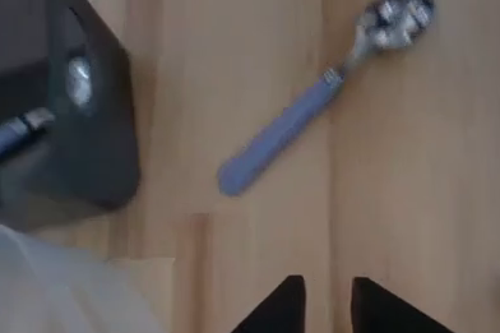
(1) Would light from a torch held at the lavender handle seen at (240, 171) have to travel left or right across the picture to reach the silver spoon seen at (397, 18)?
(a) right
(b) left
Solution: a
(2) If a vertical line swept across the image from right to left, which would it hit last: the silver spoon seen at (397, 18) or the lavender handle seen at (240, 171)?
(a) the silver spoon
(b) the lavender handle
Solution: b
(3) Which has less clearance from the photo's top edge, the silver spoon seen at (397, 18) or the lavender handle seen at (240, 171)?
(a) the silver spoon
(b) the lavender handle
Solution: a
